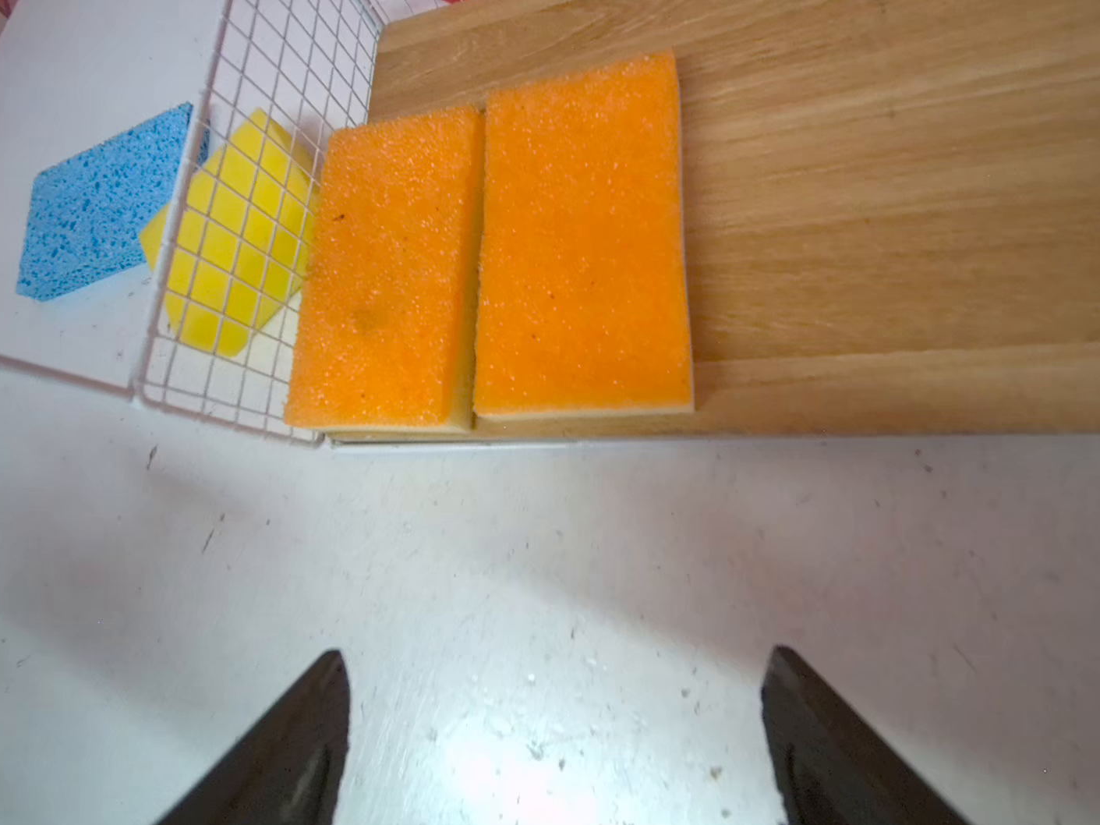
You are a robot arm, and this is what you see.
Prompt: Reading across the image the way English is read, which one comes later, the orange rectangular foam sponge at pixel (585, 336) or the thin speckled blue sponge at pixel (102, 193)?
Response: the orange rectangular foam sponge

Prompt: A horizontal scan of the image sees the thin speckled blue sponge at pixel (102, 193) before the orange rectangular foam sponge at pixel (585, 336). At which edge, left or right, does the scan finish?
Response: right

